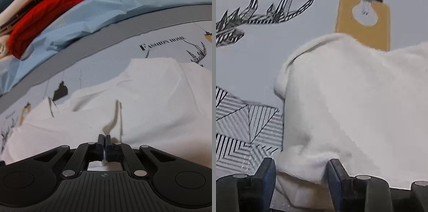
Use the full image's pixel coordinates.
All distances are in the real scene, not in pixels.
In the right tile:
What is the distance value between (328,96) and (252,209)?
109 mm

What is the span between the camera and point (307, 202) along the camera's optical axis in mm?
177

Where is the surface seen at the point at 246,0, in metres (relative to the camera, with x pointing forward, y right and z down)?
(0.255, -0.077, -0.108)

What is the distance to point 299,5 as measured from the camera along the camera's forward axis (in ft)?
0.87

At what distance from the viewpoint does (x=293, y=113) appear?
184 millimetres

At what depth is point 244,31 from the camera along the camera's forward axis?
0.24 meters

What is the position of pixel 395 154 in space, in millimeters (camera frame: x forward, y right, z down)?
(190, 53, 35)

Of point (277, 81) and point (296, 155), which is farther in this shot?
point (277, 81)

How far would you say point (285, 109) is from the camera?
19.0 centimetres

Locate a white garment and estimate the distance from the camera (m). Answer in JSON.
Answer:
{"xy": [413, 110], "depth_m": 0.212}

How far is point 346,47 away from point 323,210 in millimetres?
128

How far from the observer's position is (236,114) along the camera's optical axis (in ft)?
0.68

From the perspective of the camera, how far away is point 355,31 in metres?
0.27

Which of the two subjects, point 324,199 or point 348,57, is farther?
point 348,57

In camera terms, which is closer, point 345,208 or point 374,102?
point 345,208

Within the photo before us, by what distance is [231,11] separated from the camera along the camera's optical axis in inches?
9.70

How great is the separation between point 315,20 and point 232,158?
15.5 centimetres

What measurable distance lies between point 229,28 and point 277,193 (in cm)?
15.6
